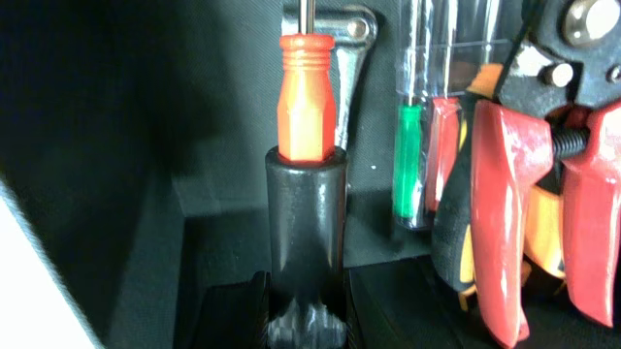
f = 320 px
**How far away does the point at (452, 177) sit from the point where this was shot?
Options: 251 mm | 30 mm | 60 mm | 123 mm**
123 mm

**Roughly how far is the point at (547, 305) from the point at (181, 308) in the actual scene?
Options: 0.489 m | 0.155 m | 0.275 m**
0.155 m

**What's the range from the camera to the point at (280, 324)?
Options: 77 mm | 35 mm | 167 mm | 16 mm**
77 mm

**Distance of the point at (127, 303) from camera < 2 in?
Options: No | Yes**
No

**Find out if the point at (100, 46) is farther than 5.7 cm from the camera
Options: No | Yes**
Yes

